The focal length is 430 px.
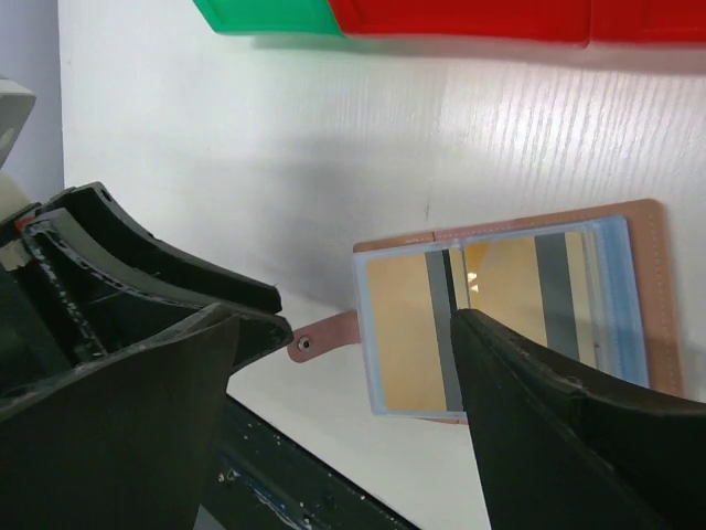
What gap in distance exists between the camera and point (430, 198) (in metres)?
0.235

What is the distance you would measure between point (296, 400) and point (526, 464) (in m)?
0.257

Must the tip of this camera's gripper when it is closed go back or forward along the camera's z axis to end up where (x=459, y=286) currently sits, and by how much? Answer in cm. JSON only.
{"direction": "forward", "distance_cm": 7.0}

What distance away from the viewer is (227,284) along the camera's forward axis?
24.7 cm

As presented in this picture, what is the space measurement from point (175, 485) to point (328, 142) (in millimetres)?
223

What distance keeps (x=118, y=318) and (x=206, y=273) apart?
0.063 meters

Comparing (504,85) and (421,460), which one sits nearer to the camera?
(504,85)

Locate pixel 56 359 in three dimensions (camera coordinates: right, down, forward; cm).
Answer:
(-12.1, 4.0, 17.7)

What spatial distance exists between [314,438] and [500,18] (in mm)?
281

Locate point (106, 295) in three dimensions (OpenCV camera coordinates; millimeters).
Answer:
(-101, 14, 177)

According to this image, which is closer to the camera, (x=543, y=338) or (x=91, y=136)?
(x=543, y=338)

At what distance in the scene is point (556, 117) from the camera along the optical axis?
7.50 inches

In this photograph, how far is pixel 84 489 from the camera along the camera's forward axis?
6.6 cm

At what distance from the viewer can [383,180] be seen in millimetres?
254

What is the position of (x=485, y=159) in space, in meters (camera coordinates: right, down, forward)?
(0.067, -0.050, 0.213)

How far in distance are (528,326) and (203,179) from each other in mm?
292

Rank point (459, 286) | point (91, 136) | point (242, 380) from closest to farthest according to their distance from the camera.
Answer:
point (459, 286), point (242, 380), point (91, 136)

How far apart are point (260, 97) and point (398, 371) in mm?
216

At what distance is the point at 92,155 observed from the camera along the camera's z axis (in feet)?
1.746

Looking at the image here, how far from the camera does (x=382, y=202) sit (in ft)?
0.840

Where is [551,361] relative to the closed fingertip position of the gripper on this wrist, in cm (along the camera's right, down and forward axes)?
(4.6, 0.3, -5.6)

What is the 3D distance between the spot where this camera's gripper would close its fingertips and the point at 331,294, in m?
0.140

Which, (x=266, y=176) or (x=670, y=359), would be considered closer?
(x=670, y=359)

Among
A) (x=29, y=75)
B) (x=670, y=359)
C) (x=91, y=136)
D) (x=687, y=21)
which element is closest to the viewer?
(x=687, y=21)

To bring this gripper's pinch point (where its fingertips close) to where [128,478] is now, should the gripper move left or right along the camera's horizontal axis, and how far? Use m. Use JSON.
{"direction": "left", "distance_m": 0.037}

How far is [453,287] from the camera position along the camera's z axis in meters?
0.222

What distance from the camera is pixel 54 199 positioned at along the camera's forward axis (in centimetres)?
20.2
